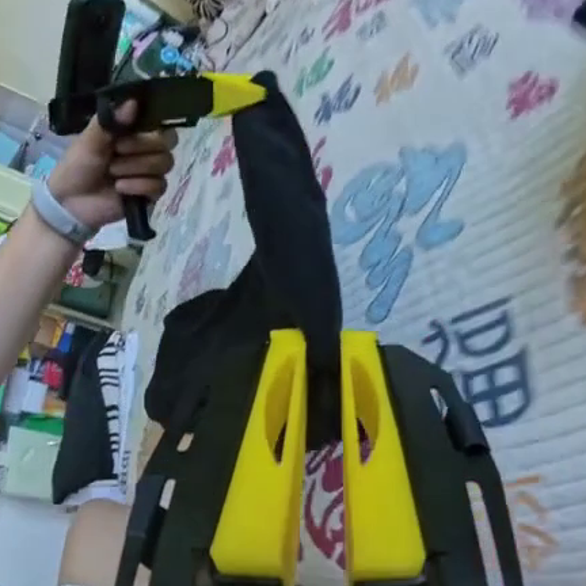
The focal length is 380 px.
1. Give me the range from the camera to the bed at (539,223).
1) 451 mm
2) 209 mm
2)
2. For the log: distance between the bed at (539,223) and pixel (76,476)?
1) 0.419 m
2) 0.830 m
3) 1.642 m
2)
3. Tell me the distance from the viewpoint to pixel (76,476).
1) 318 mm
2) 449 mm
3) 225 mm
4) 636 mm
4)
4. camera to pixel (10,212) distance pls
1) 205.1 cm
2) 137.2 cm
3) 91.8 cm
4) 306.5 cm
1)
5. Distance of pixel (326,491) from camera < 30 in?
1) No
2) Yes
2)
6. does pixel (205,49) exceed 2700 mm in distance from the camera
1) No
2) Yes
1)
